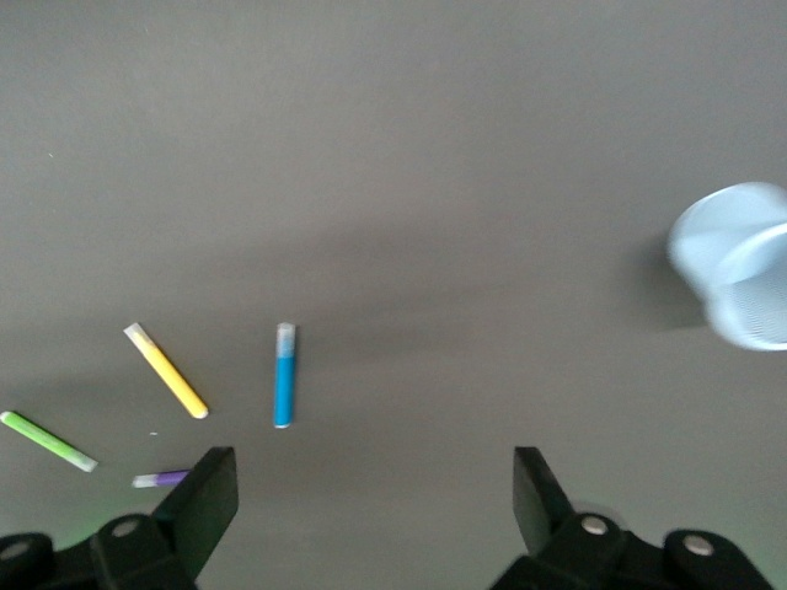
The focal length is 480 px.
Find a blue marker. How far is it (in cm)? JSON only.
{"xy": [285, 331], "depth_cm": 47.5}
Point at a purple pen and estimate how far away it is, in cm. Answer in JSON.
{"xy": [165, 476], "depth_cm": 60.8}
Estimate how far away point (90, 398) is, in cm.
57.5
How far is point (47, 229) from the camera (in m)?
0.477
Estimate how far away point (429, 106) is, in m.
0.364
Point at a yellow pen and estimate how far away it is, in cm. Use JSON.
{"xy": [151, 353], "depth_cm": 51.7}
